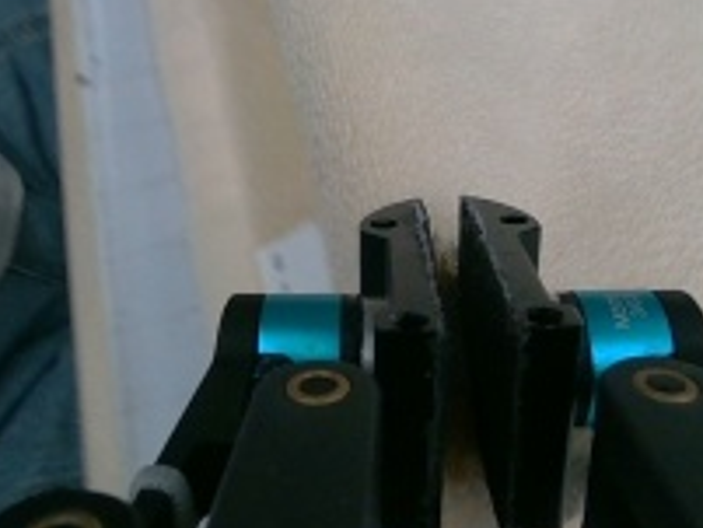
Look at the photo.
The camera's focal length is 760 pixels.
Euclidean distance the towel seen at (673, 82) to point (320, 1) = 10.3 cm
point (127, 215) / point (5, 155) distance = 15.7 cm
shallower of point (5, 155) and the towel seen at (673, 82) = the towel seen at (673, 82)
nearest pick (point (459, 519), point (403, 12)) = point (459, 519)
